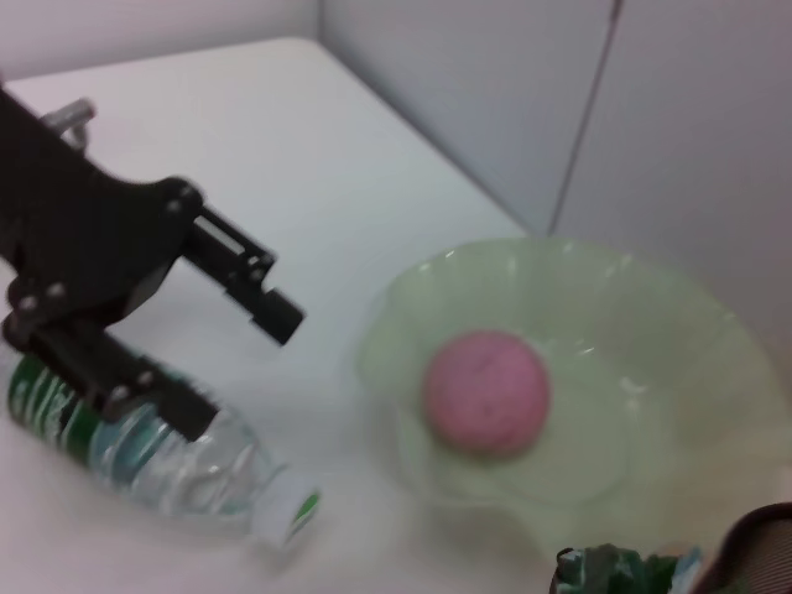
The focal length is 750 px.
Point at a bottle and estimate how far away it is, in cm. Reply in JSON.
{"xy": [220, 479], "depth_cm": 32.8}
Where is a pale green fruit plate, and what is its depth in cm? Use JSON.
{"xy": [663, 442], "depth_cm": 41.0}
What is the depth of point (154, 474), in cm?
32.5
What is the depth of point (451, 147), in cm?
61.6
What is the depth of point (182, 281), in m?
0.478
